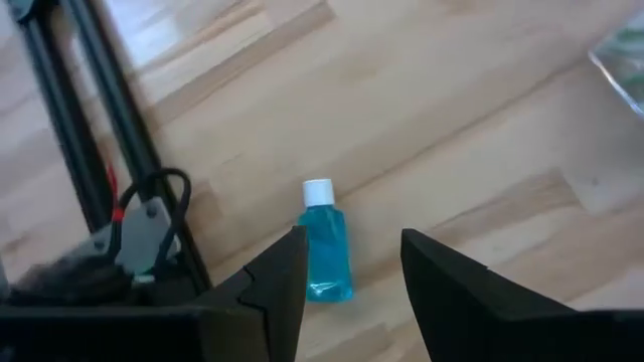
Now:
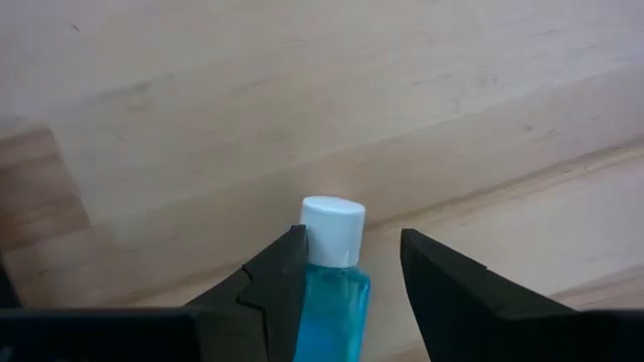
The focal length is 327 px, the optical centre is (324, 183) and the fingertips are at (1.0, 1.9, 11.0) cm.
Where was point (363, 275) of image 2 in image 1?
[339, 210]
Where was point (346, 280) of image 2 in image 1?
[328, 210]
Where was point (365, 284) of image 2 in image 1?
[341, 215]
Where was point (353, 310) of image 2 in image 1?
[336, 230]
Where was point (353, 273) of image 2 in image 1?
[332, 207]
